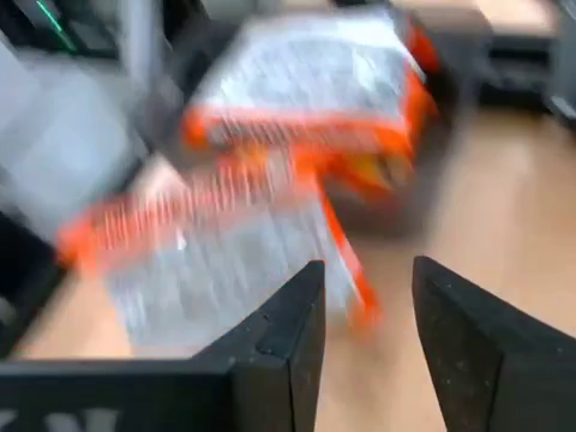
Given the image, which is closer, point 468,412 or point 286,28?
point 468,412

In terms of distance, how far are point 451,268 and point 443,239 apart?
20 millimetres

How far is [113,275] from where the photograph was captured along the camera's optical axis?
215 mm

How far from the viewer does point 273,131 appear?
0.219m

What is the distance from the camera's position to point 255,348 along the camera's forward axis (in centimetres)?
6.2

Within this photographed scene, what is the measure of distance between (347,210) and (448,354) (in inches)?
7.44

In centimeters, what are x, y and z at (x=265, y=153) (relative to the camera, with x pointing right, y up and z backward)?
(-1.1, 3.4, -21.3)

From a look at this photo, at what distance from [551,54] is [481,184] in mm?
121

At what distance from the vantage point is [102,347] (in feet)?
0.840

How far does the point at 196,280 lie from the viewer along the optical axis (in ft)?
0.680

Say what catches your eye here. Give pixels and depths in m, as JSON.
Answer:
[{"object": "orange Maruchan packet", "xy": [219, 240], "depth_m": 0.205}]

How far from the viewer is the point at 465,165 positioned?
0.848 feet

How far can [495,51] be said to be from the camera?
29.2 cm

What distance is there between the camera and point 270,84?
0.765ft

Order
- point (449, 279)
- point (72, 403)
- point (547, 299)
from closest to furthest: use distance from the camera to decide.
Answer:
point (72, 403) → point (449, 279) → point (547, 299)

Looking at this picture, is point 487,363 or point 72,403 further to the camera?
point 487,363

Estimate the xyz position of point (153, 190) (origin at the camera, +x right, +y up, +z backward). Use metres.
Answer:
(-0.106, 0.021, -0.321)

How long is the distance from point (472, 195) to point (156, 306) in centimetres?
20.2
